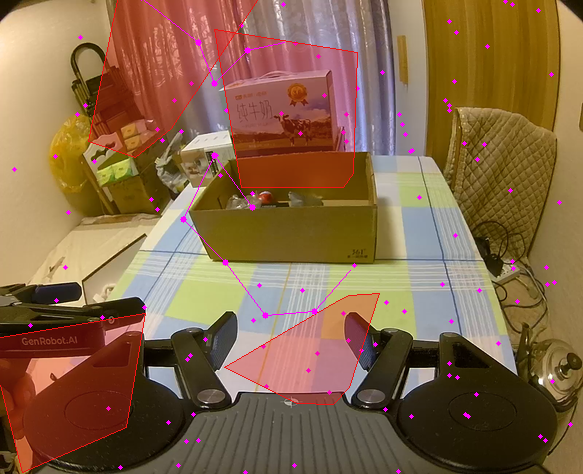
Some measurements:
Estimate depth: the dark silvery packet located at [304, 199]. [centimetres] 58.7
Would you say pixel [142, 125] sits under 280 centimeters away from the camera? yes
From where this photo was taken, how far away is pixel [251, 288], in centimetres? 49.4
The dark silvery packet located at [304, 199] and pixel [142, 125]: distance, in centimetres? 138.7
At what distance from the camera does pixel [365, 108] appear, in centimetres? 141.1
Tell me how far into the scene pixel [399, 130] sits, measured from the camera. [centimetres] 127.3
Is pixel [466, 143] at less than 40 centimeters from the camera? no
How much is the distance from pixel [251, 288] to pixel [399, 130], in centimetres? 124.5
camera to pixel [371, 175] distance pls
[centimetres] 47.4
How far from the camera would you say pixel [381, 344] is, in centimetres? 8.9
